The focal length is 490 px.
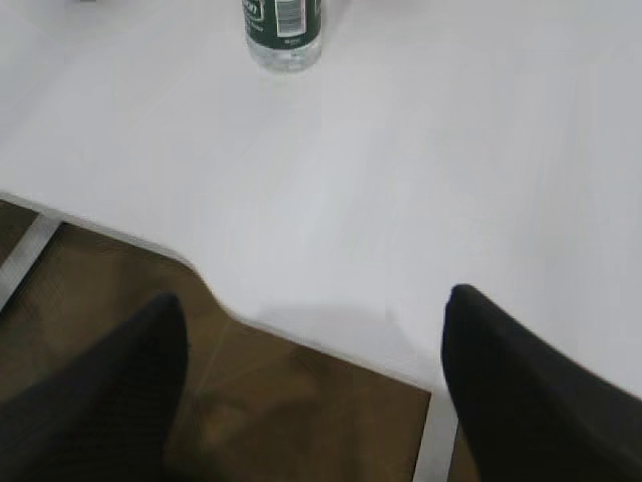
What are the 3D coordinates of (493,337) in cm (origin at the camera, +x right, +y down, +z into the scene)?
(3.2, 2.2, 9.4)

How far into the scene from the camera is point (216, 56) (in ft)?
1.19

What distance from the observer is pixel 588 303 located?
0.28 metres

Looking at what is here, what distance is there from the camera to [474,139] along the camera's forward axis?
32.9 cm

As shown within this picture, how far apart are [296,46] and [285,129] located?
59 mm

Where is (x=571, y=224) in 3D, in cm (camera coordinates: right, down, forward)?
(15.0, 0.1, 29.9)

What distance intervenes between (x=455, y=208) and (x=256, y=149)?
0.13 meters

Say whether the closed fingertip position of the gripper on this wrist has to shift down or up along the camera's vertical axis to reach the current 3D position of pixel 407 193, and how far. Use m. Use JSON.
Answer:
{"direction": "up", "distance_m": 0.044}

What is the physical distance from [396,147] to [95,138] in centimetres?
19.8

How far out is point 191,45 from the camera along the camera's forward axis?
36.7 cm

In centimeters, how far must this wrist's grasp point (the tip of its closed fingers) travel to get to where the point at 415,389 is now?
15.8

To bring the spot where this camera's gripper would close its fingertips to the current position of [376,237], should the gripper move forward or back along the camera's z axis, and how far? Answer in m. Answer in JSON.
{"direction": "forward", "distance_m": 0.173}

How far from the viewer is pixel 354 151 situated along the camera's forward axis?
0.32 meters

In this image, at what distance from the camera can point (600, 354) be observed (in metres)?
0.26

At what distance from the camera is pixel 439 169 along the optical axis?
0.32 meters

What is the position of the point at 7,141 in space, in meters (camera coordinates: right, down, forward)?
(-0.206, -0.053, 0.324)

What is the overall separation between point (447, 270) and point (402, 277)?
0.03 metres

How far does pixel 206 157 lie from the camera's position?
320 mm

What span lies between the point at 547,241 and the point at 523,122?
9.1 cm

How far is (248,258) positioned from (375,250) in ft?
0.24

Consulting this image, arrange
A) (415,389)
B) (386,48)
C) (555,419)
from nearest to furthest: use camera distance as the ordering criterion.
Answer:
(555,419)
(415,389)
(386,48)

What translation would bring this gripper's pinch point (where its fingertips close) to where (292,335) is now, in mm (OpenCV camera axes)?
(-15, 35, 143)

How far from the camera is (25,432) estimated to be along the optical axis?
0.214 ft

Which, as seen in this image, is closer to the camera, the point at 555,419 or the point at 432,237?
the point at 555,419

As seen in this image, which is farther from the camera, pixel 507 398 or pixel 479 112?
pixel 479 112

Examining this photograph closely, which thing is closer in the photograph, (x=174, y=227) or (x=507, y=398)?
(x=507, y=398)

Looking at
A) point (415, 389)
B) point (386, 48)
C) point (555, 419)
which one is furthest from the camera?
point (386, 48)
